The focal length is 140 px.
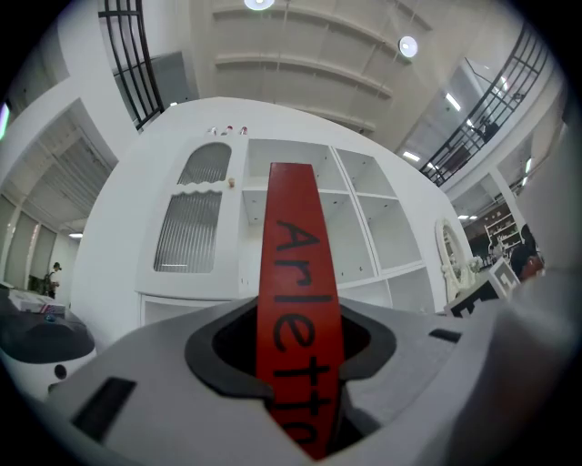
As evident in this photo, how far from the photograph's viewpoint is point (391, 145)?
3.987m

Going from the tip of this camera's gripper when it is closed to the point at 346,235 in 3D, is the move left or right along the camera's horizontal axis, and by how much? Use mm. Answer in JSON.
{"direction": "right", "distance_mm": 214}

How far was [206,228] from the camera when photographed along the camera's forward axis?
0.333 metres

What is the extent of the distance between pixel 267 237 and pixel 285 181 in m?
0.052

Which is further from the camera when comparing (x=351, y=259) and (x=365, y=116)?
(x=365, y=116)

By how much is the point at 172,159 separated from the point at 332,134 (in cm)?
138.7

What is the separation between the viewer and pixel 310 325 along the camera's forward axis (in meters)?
0.068

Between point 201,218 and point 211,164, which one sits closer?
point 201,218

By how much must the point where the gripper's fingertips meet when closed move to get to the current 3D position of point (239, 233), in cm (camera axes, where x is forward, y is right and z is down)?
(25.1, -14.7, -4.7)

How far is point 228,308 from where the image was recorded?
0.263 feet

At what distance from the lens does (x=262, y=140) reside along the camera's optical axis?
0.556 m

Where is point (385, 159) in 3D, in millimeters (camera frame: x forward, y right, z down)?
(1197, 1013, -764)

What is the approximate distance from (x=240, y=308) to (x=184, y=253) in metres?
0.323

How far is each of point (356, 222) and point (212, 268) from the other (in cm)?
46.3

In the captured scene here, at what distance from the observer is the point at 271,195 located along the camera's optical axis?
4.24 inches

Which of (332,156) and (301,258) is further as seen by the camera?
(332,156)

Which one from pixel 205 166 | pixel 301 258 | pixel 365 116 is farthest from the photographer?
pixel 365 116

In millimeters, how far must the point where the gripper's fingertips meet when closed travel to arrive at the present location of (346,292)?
570

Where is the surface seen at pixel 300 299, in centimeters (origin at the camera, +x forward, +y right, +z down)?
(7.6, 0.6, 4.1)

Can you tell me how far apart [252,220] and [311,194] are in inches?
20.21

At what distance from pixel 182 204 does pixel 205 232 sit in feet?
0.451

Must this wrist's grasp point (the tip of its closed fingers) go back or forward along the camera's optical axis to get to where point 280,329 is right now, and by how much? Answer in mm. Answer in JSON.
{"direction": "back", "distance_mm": 43}

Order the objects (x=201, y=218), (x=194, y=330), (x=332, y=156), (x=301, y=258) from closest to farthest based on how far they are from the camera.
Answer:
(x=194, y=330)
(x=301, y=258)
(x=201, y=218)
(x=332, y=156)

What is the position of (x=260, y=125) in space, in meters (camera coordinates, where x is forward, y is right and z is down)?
(1.019, -0.264, -0.937)

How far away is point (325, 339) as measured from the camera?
0.064m

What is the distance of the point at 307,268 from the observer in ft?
0.282

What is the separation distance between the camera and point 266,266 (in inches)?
3.35
